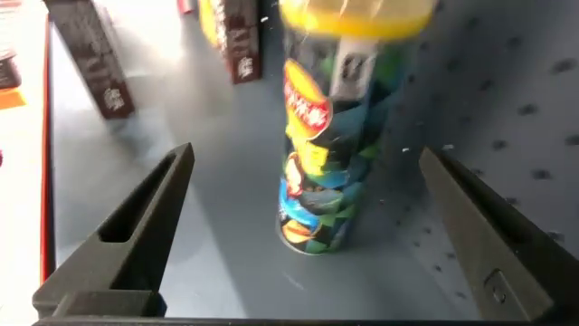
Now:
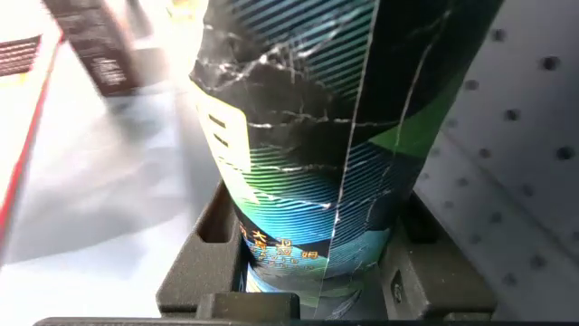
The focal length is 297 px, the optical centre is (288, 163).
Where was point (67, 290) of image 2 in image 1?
hidden
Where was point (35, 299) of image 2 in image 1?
hidden
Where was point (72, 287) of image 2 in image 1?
hidden
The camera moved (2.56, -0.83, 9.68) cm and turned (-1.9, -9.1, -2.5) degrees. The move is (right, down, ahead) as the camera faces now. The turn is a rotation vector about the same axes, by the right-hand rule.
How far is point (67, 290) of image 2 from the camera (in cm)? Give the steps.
Same point in image 1: hidden, so can't triangulate
Estimated depth ≈ 19.6 cm
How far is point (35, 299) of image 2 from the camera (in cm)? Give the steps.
Same point in image 1: hidden, so can't triangulate
Estimated depth ≈ 19.2 cm
